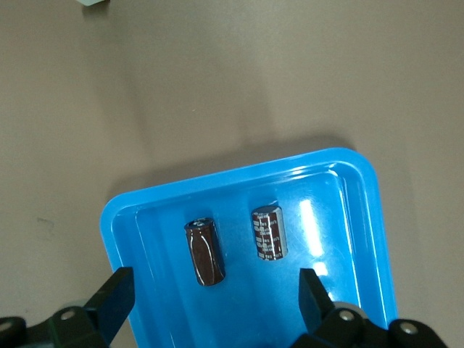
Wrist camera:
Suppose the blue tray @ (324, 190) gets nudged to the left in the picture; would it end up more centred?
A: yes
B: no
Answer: A
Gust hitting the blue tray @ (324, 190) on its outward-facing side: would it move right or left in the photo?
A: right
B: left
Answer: B
